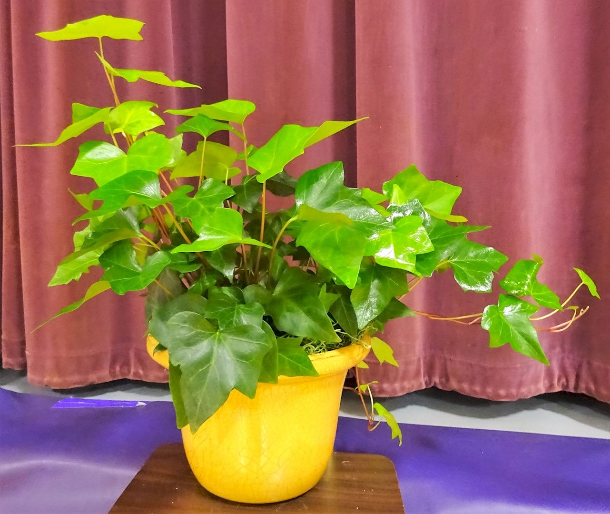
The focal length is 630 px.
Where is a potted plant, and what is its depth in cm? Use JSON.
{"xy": [268, 272], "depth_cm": 59.3}
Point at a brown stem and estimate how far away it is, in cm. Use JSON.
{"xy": [261, 229], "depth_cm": 56.5}
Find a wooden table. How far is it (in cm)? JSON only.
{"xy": [325, 497], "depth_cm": 63.7}
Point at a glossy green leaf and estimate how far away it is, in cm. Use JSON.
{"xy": [214, 362], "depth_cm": 49.4}
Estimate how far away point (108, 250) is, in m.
0.539
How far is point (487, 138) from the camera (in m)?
0.840
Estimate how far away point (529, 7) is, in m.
0.811
